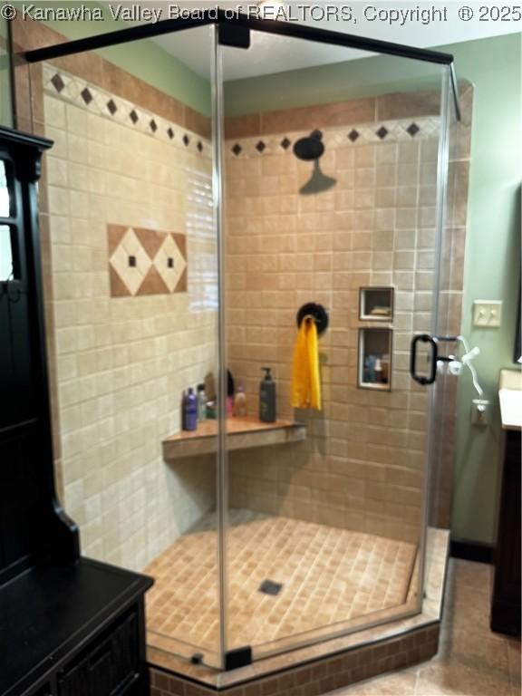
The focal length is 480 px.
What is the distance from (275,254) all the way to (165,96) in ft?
2.90

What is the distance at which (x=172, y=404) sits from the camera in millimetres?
2383

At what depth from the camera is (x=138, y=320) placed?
6.98 feet

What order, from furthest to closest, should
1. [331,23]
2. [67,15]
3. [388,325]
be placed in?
[388,325] → [331,23] → [67,15]

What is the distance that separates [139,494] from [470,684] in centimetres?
147

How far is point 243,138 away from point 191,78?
379 millimetres

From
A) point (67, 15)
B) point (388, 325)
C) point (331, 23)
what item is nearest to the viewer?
point (67, 15)

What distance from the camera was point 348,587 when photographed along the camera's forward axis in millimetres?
2084

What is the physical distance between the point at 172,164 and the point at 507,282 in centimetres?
162

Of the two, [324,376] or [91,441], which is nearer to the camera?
[91,441]

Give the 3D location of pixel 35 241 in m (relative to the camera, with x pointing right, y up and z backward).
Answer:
(-0.69, 0.32, -1.48)

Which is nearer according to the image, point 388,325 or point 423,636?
point 423,636

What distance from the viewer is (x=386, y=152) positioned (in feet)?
7.48

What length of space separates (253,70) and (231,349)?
135 centimetres

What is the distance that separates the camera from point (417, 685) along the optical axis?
169cm

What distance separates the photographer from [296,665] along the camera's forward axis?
1.63m

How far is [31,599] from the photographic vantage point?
1.33 meters

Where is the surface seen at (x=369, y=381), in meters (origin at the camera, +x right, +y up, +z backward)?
(0.55, -0.17, -2.45)

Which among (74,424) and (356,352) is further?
(356,352)

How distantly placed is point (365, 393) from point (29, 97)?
6.15 ft

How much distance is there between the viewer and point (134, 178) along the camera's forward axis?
2.07 m

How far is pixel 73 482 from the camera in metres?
1.82

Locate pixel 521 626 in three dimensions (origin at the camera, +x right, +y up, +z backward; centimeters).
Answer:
(102, -109, -190)
